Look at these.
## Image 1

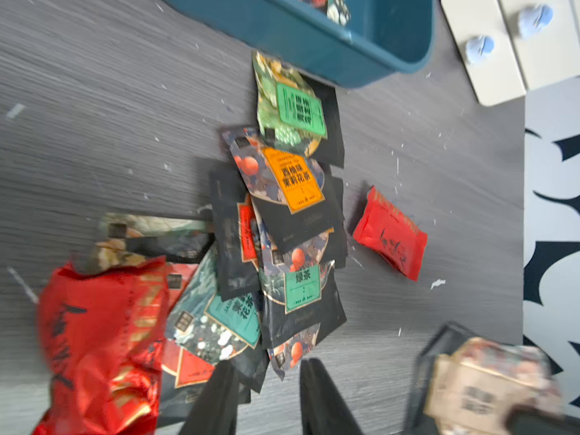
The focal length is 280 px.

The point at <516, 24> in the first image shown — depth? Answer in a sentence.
The scene depth at the point at <516, 24> in the first image shown is 0.379 m.
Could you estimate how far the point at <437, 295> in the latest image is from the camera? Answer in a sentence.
Relative to the camera, the point at <437, 295> in the latest image sits at a depth of 0.367 m.
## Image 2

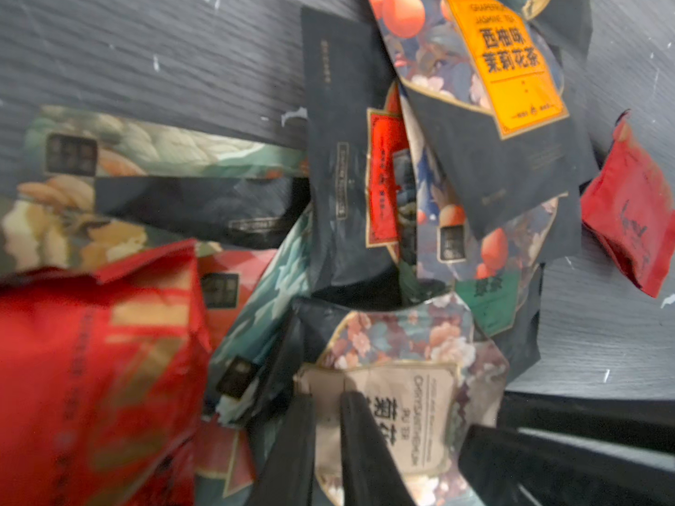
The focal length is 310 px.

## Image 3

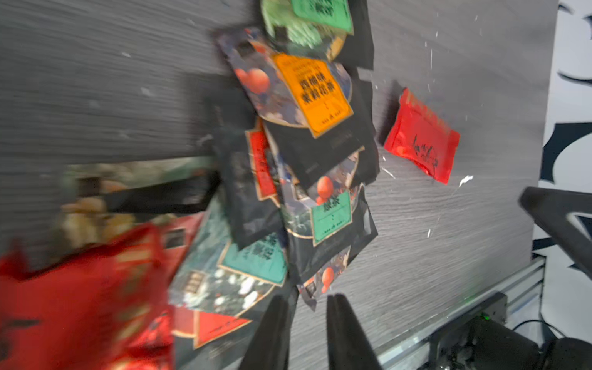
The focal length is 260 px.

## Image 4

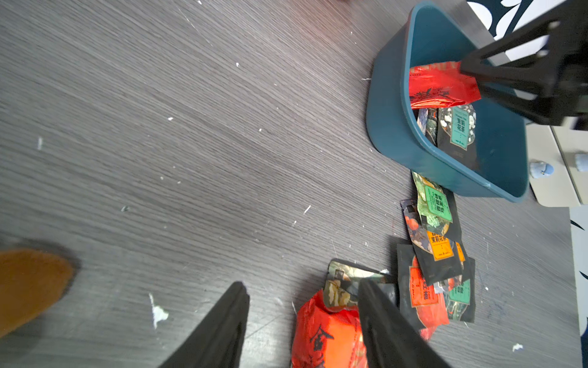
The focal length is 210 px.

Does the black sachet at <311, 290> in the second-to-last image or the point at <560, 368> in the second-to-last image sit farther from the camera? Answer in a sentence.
Of the two, the black sachet at <311, 290> in the second-to-last image and the point at <560, 368> in the second-to-last image, the farther is the point at <560, 368> in the second-to-last image.
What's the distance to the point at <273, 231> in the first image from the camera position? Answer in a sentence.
From the look of it, the point at <273, 231> in the first image is 0.183 m from the camera.
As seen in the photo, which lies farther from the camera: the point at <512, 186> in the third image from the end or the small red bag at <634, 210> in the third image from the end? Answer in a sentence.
From the camera's viewpoint, the farther of the point at <512, 186> in the third image from the end and the small red bag at <634, 210> in the third image from the end is the small red bag at <634, 210> in the third image from the end.
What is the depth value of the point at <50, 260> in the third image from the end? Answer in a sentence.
The camera sees the point at <50, 260> in the third image from the end at a depth of 0.059 m.
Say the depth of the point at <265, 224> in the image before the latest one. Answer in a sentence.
Seen from the camera, the point at <265, 224> in the image before the latest one lies at a depth of 0.150 m.
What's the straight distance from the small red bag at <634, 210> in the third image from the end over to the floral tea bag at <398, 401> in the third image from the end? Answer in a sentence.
The 3D distance between the small red bag at <634, 210> in the third image from the end and the floral tea bag at <398, 401> in the third image from the end comes to 0.175 m.
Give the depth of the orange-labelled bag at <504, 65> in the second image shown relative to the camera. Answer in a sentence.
Along the camera's viewing axis, the orange-labelled bag at <504, 65> in the second image shown is 0.097 m out.
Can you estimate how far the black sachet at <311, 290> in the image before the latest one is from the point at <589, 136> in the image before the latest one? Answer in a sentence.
The straight-line distance between the point at <589, 136> in the image before the latest one and the black sachet at <311, 290> in the image before the latest one is 0.633 m.
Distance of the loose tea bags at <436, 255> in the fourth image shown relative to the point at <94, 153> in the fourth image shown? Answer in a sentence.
From the point at <94, 153> in the fourth image shown to the loose tea bags at <436, 255> in the fourth image shown it is 0.321 m.
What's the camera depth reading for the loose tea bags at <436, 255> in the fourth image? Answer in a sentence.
The loose tea bags at <436, 255> in the fourth image is at a depth of 0.234 m.
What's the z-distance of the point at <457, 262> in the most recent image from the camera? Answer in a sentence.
The point at <457, 262> in the most recent image has a depth from the camera of 0.249 m.
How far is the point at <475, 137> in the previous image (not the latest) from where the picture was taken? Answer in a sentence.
The camera's distance to the point at <475, 137> in the previous image (not the latest) comes out to 0.319 m.
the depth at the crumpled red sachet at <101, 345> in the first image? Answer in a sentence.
Measured from the camera, the crumpled red sachet at <101, 345> in the first image is 0.112 m away.
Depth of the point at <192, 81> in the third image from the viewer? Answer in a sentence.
The z-distance from the camera to the point at <192, 81> in the third image is 0.136 m.
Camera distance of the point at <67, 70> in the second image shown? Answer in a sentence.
The distance from the camera to the point at <67, 70> in the second image shown is 0.065 m.
